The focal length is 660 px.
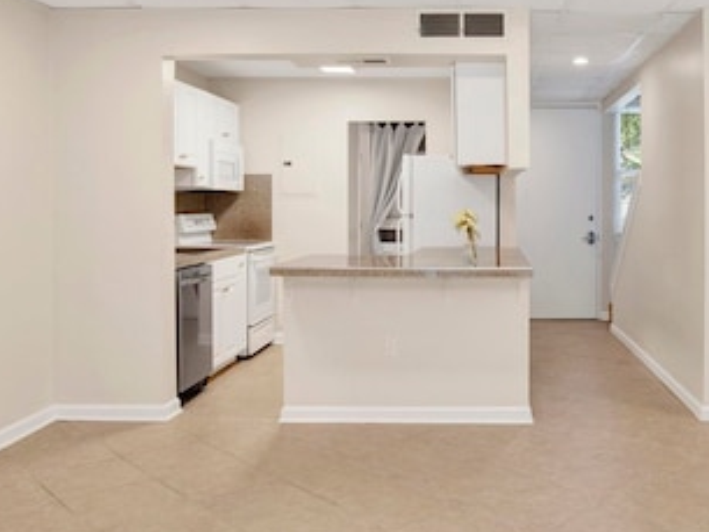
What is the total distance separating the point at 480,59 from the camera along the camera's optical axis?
4.04m

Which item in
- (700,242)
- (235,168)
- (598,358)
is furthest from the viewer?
(235,168)

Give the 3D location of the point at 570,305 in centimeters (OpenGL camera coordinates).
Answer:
(247, -45, -723)

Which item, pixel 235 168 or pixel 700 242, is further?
pixel 235 168

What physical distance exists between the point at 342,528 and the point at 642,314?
11.7 feet

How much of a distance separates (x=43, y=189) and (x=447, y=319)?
102 inches

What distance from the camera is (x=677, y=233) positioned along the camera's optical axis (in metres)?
4.31

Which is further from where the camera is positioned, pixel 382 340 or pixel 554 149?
pixel 554 149

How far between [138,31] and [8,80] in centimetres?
75

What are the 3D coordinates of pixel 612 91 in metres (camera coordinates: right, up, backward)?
(2.69, 1.82, -6.37)

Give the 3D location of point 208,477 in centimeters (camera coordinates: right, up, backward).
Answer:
(-67, -102, -359)

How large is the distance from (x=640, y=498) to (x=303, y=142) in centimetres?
469

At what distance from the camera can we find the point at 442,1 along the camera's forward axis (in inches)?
149

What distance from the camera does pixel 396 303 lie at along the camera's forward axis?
13.6 feet

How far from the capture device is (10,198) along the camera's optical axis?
4222 mm

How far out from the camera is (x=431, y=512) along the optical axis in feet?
9.80

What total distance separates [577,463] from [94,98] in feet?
11.8

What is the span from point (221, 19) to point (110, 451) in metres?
2.58

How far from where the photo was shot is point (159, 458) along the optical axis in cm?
391

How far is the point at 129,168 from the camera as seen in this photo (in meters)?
4.44

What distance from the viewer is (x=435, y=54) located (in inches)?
158

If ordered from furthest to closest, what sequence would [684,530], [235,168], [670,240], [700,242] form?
[235,168]
[670,240]
[700,242]
[684,530]

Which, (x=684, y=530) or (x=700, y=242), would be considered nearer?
(x=684, y=530)
